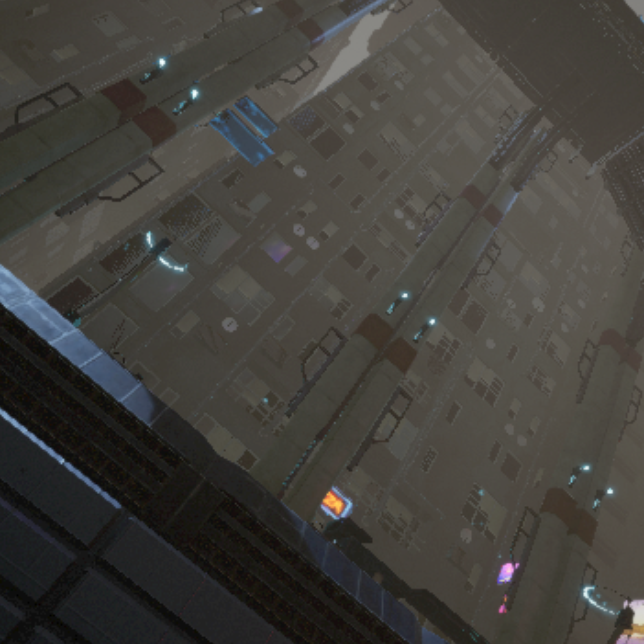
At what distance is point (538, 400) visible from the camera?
103 ft

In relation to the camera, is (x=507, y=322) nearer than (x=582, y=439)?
No

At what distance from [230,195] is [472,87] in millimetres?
23612

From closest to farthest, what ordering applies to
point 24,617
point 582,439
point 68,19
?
point 24,617 < point 582,439 < point 68,19

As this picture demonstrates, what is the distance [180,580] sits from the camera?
9.95 meters

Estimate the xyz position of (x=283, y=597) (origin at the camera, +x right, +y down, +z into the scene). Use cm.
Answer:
(-67, 512, 1107)

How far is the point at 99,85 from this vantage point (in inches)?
1064

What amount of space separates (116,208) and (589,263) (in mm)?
32451

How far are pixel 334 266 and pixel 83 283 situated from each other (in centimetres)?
1150

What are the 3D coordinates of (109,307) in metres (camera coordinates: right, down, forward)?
(-7.36, -0.52, 21.57)

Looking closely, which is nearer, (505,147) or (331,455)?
(331,455)

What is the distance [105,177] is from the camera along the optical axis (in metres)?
17.5

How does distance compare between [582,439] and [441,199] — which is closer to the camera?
[582,439]

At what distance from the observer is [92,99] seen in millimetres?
17987

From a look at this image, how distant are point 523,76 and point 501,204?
739cm

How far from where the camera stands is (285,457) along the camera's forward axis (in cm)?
1631

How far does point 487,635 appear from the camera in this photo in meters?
23.2

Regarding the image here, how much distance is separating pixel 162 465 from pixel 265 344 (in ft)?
45.5

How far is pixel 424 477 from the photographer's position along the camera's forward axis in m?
26.2

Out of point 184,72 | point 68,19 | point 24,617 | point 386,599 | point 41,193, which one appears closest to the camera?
point 24,617

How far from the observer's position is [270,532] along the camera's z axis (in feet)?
37.4

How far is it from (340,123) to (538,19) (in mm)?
10602

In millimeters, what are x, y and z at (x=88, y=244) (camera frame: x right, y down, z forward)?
(-16527, -5573, 44321)
